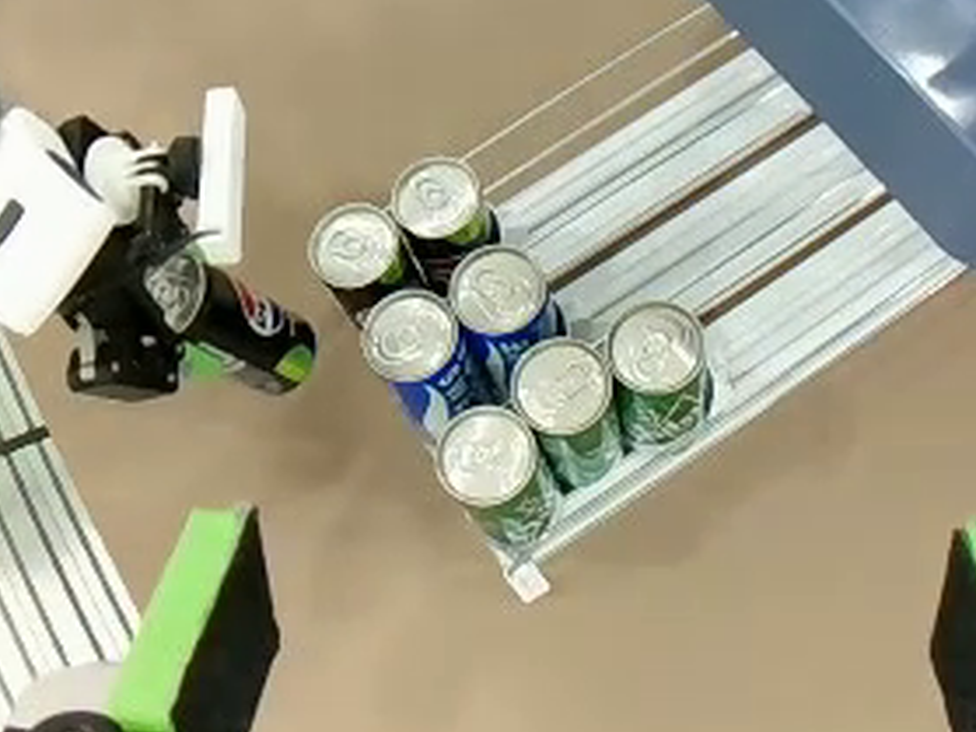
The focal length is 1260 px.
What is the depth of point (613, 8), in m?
0.911
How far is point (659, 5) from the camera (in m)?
0.907
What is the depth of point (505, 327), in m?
0.656
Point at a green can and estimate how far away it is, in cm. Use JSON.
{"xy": [488, 453], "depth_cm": 62.9}
